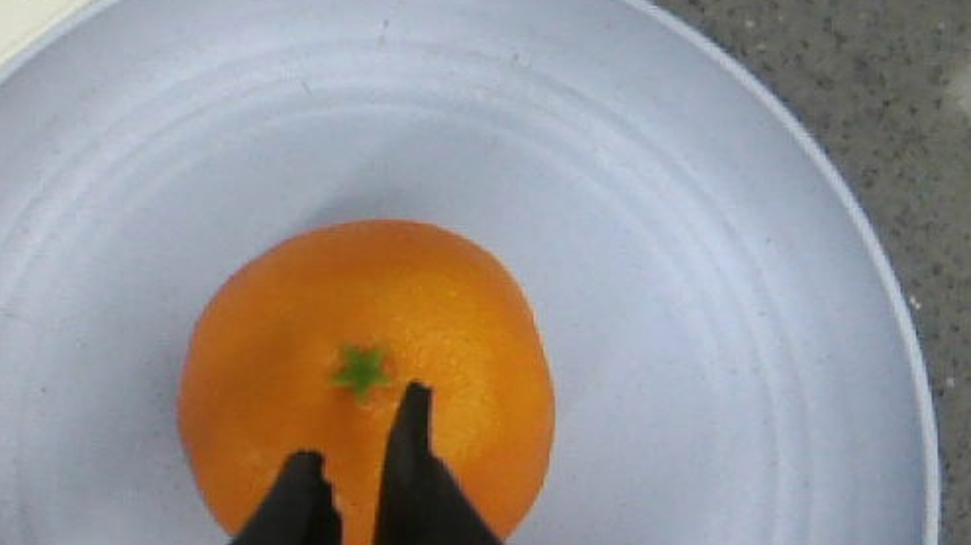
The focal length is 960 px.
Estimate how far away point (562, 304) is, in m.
0.232
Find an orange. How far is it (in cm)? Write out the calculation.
Pixel: (306, 347)
Edges: (197, 479), (534, 323)
Apparent span = √((534 - 197)² + (479 - 323)²) = 371 px
Real span ≈ 6.9 cm
Depth = focal length · real span / apparent span = 960 · 6.9 / 371 = 17.9 cm
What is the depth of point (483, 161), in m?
0.236
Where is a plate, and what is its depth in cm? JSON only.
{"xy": [734, 516], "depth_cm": 22.3}
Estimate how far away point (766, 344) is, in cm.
22.5
